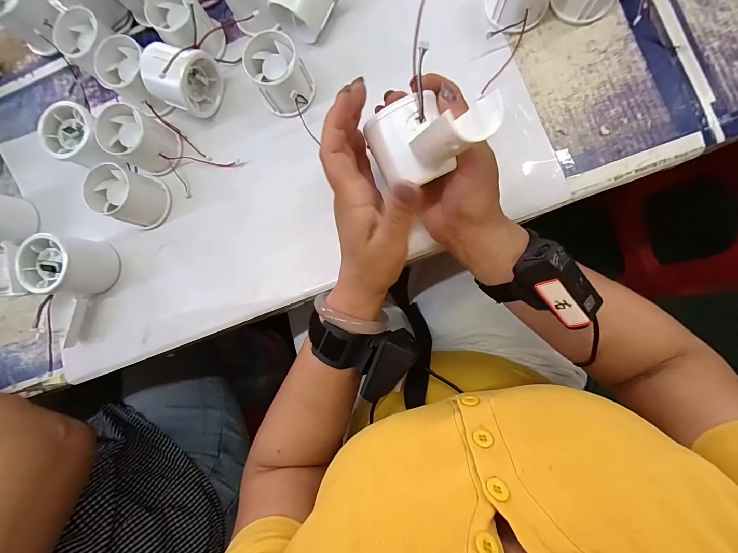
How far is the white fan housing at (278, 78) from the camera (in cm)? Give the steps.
Edges: (257, 34), (304, 110)
Physical size: about 8.8 cm
Apparent size = sqrt((304 - 257)^2 + (110 - 34)^2) = 89 px
Focal length: about 320 px
Distance = focal length * physical size / apparent size = 320 * 8.8 / 89 = 31.6 cm
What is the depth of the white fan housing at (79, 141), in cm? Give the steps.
Edges: (40, 116), (124, 163)
Physical size: about 10.1 cm
Apparent size = sqrt((124 - 40)^2 + (163 - 116)^2) = 96 px
Distance = focal length * physical size / apparent size = 320 * 10.1 / 96 = 33.7 cm
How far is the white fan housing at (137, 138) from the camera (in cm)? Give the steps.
Edges: (100, 112), (177, 156)
Physical size: about 9.1 cm
Apparent size = sqrt((177 - 100)^2 + (156 - 112)^2) = 89 px
Distance = focal length * physical size / apparent size = 320 * 9.1 / 89 = 32.7 cm
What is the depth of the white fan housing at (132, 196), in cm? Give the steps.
Edges: (84, 180), (170, 209)
Physical size: about 9.4 cm
Apparent size = sqrt((170 - 84)^2 + (209 - 180)^2) = 91 px
Distance = focal length * physical size / apparent size = 320 * 9.4 / 91 = 33.1 cm
